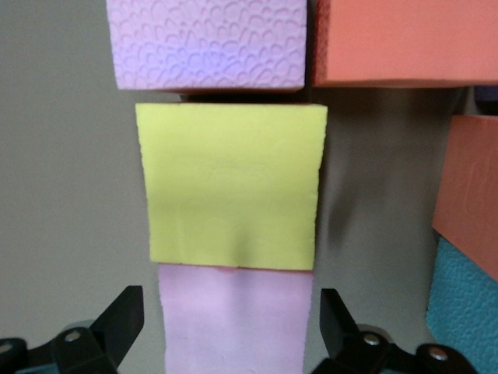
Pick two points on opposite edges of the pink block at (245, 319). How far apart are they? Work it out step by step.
Actual size ≈ 5.9 cm
Edge pixels: (163, 319), (307, 319)
Size in pixels = 307 − 163 = 144 px
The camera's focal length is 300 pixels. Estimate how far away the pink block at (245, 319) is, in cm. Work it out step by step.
Depth = focal length × actual size / size in pixels = 300 × 5.9 / 144 = 12.3 cm
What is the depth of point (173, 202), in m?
0.107
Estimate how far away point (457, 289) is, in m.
0.147
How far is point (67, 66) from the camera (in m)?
0.158
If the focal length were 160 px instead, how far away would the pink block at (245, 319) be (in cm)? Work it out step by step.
Depth = focal length × actual size / size in pixels = 160 × 5.9 / 144 = 6.6 cm
